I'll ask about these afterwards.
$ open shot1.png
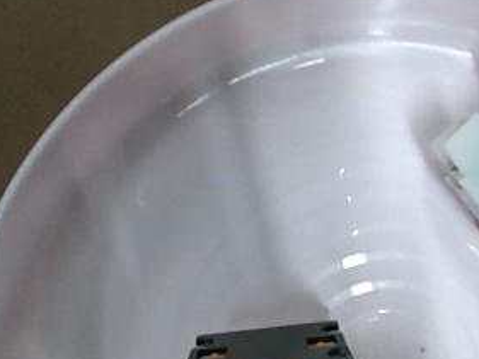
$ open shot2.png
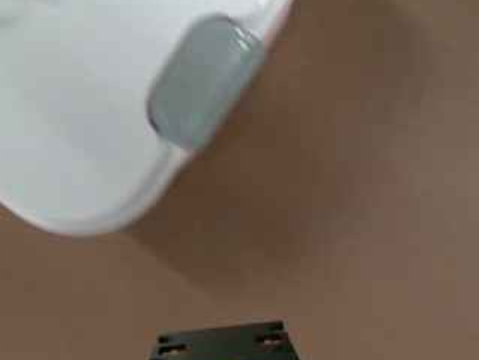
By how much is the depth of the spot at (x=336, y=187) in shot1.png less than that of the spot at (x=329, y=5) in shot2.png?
27.8 cm

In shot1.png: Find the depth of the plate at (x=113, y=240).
about 14.9 cm

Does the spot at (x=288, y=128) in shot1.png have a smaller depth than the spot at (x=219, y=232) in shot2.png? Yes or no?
yes

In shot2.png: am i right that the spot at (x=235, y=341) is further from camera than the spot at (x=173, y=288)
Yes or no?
no

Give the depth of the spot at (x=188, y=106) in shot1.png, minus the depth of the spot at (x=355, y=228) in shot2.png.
-28.7 cm

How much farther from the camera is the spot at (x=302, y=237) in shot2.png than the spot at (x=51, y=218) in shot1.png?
29.9 cm

